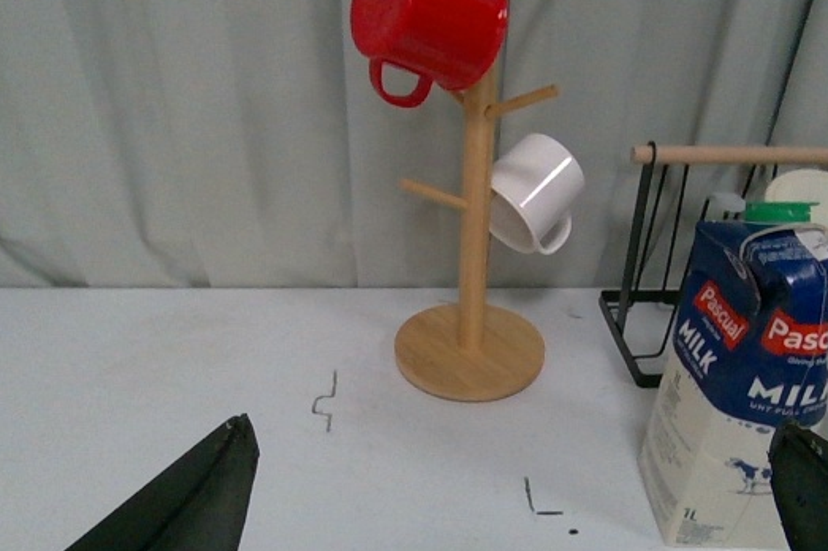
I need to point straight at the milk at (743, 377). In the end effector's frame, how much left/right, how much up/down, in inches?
Right 5.4 in, down 4.7 in.
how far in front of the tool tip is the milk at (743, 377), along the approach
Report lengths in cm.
16.4 cm.
